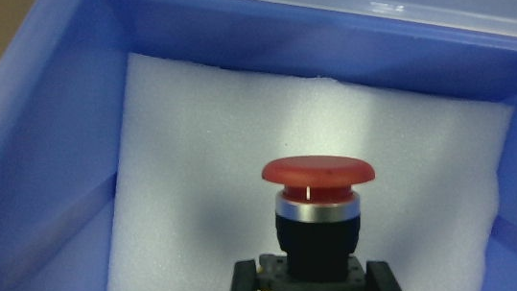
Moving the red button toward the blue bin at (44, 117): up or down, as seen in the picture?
up
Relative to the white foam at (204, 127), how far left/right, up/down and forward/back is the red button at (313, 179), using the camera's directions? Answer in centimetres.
4.3 right / 1.7 down / 4.5 back
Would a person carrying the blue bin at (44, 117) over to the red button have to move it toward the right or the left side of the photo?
right
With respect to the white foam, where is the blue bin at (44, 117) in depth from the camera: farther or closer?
closer
